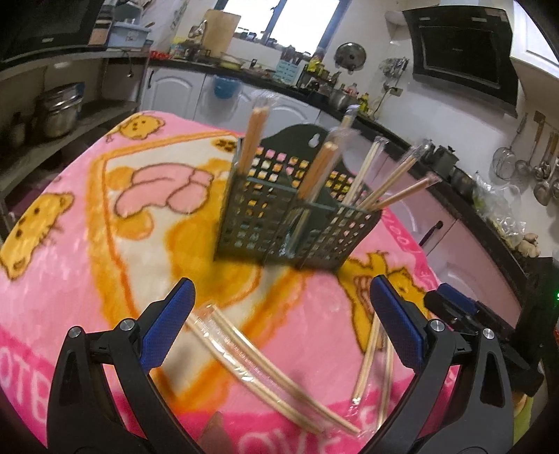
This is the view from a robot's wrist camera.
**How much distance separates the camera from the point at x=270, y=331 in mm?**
193 mm

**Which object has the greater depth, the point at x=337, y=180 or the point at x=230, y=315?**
the point at x=337, y=180

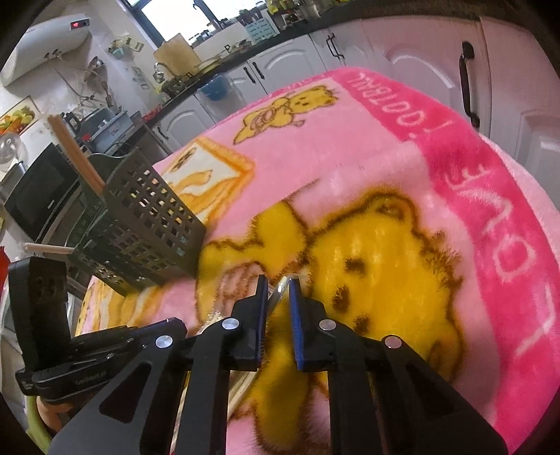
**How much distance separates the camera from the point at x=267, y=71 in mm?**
1043 mm

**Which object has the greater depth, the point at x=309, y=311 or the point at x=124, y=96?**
the point at x=124, y=96

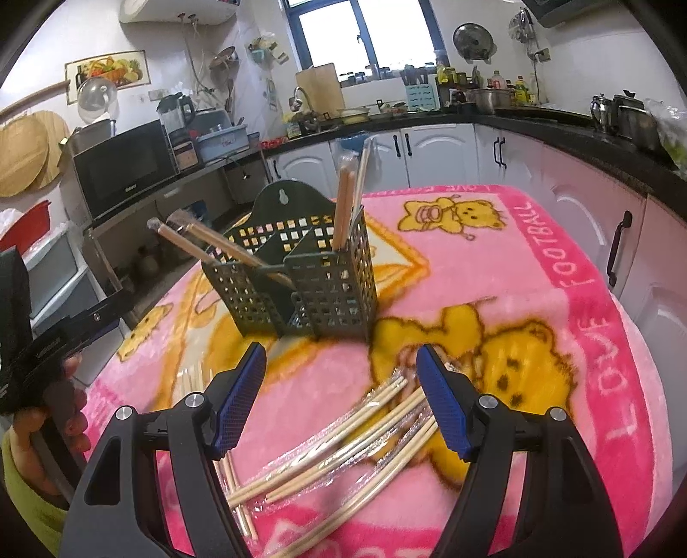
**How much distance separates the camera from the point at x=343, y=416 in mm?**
204 mm

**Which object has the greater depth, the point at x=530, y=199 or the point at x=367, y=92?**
the point at x=367, y=92

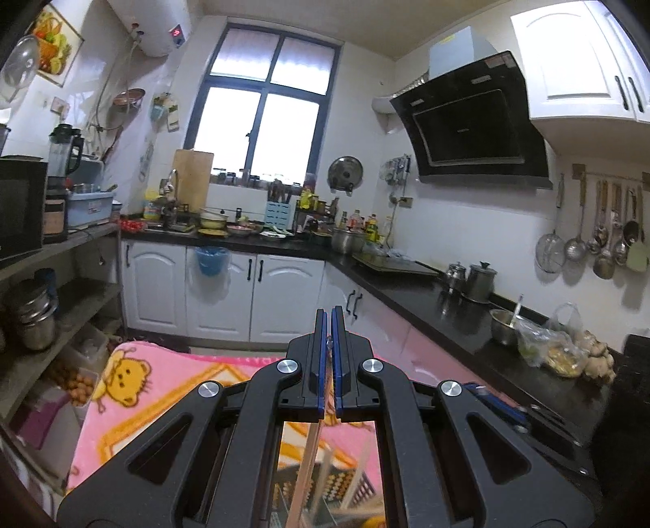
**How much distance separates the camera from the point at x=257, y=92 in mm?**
1718 mm

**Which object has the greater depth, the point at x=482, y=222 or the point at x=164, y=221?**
the point at x=164, y=221

